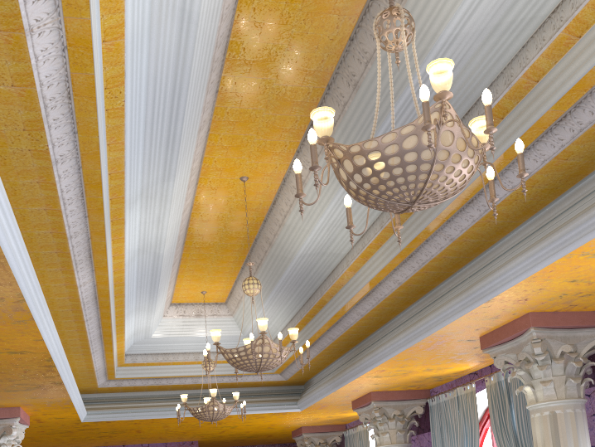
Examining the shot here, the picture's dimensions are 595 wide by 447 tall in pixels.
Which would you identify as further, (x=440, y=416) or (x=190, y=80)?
(x=440, y=416)

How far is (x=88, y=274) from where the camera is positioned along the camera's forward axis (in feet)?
22.6

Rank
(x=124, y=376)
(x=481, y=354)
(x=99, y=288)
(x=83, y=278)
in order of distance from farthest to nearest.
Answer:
(x=124, y=376) > (x=481, y=354) > (x=99, y=288) > (x=83, y=278)

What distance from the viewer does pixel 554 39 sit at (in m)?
4.59

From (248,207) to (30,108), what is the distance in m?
4.44

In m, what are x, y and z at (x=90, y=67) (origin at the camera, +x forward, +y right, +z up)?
(4.07, -1.09, 0.79)

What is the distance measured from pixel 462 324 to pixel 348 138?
235cm

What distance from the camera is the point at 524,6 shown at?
15.5ft

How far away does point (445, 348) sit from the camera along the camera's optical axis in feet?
28.0

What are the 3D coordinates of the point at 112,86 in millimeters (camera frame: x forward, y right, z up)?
(4599, -1112, 787)

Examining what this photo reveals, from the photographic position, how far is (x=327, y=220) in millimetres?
7735

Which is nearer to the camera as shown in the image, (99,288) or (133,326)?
(99,288)

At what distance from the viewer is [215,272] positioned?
1049 cm

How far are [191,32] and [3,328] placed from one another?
10.1ft

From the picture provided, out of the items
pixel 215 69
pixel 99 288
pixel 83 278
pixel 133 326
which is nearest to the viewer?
pixel 215 69

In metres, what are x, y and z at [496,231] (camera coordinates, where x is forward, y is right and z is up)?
(6.57, 1.79, -0.09)

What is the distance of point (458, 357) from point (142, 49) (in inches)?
237

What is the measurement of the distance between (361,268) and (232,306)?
13.5 feet

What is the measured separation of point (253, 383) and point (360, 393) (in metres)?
2.39

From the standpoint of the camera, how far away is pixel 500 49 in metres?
5.04

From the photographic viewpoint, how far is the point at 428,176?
329cm

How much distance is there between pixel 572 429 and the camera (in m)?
7.05

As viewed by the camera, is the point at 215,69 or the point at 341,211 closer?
the point at 215,69
